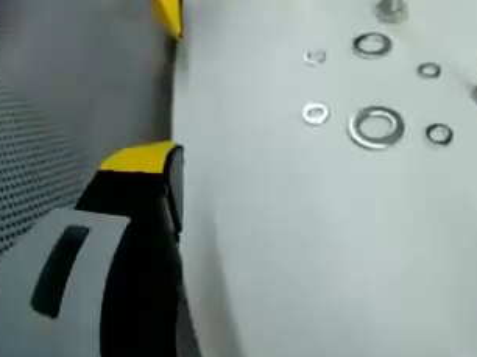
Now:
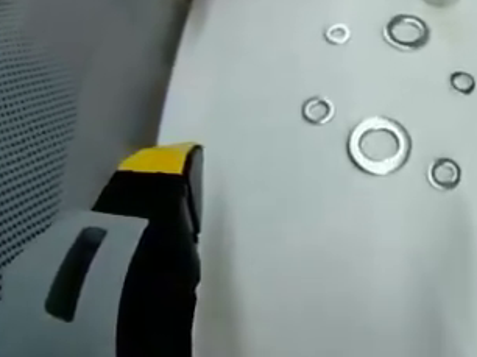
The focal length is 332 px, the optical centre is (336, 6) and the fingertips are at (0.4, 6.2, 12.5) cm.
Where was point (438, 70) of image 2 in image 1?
[407, 66]
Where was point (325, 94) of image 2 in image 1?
[317, 101]
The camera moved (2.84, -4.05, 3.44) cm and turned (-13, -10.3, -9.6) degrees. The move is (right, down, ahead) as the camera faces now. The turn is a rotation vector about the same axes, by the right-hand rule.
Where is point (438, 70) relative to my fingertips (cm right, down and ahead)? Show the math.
Match in image 1: (407, 66)
Lens distortion: small
With the camera's turn undone = (407, 66) rotated by (13, 10.3, 9.6) degrees = (465, 8)
Disparity in y = 8 − 70 = -62 px
Pixels from centre = 8 − 6 = 2 px
Depth = (focal length × move down − pixels from centre × move ahead) ÷ disparity = (332 × (-4.05) − 2 × 3.44) ÷ (-62) = (-1344.6 − 6.88) ÷ (-62) = -1351.48 ÷ (-62) = 21.8 cm
Right of the camera ≈ 7.0 cm
Down from the camera ≈ 4.5 cm
Offset = (right, down, depth) − fingertips = (7.0, 4.5, 21.8) − (0.4, 6.2, 12.5) = (6.6, -1.7, 9.3) cm
Between the fingers? no
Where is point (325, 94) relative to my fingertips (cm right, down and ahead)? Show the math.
Match in image 1: (317, 101)
Lens distortion: small
With the camera's turn undone = (317, 101) rotated by (13, 10.3, 9.6) degrees = (368, 24)
Disparity in y = 24 − 94 = -70 px
Pixels from centre = 24 − 6 = 18 px
Depth = (focal length × move down − pixels from centre × move ahead) ÷ disparity = (332 × (-4.05) − 18 × 3.44) ÷ (-70) = (-1344.6 − 61.92) ÷ (-70) = -1406.52 ÷ (-70) = 20.1 cm
Right of the camera = (x − centre x) × depth ÷ focal length = (325 − 336) × 20.1 ÷ 332 = -0.7 cm
Down from the camera = (y − centre y) × depth ÷ focal length = (94 − 6) × 20.1 ÷ 332 = 5.3 cm
Offset = (right, down, depth) − fingertips = (-0.7, 5.3, 20.1) − (0.4, 6.2, 12.5) = (-1.1, -0.9, 7.6) cm
Between the fingers? no
